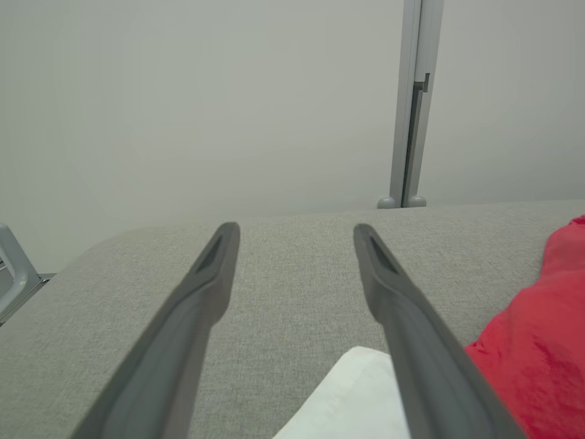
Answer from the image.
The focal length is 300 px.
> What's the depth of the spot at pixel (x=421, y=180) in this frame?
66.2 centimetres
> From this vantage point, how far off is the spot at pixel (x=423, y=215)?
37.4 centimetres
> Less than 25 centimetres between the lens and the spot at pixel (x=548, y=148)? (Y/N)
N
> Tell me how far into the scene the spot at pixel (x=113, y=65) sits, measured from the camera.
56.9 centimetres
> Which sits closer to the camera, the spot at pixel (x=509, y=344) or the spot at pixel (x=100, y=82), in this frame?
The spot at pixel (x=509, y=344)
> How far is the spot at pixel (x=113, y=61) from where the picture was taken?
56.4 centimetres
